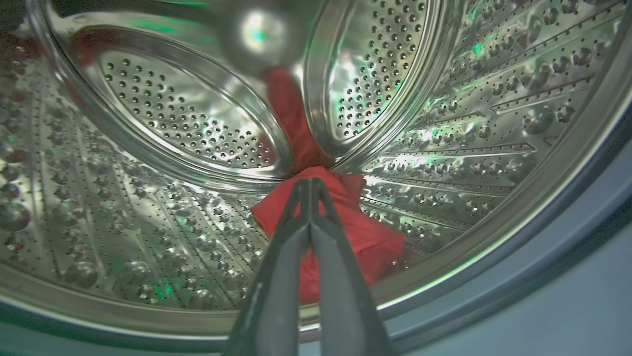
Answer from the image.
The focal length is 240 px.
> depth from camera for the surface at [414, 320]
Give it in millimetres. Just the number.
171
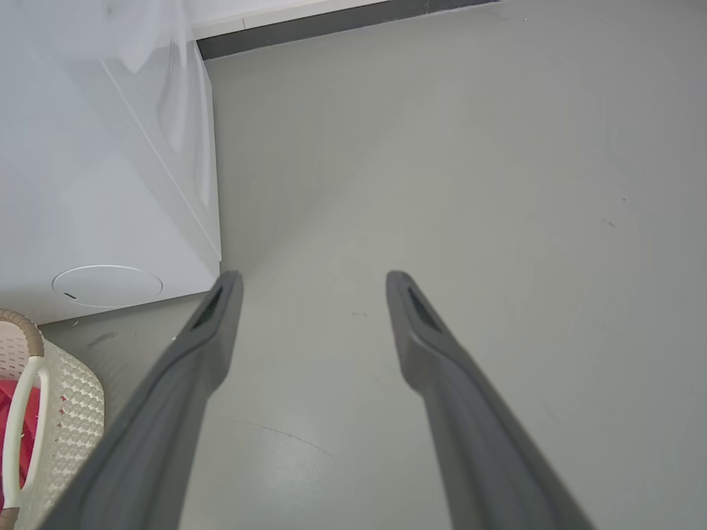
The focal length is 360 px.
> depth from camera for the surface at [134, 36]
Give it in millimetres. Just the number.
317
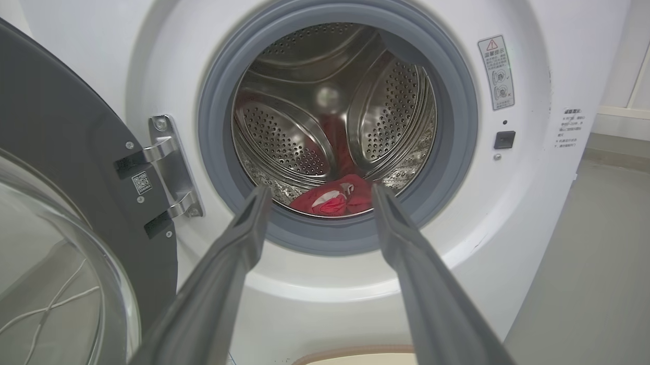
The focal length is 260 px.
> depth from camera for the surface at [543, 54]
Give it in millimetres. Just the number.
250
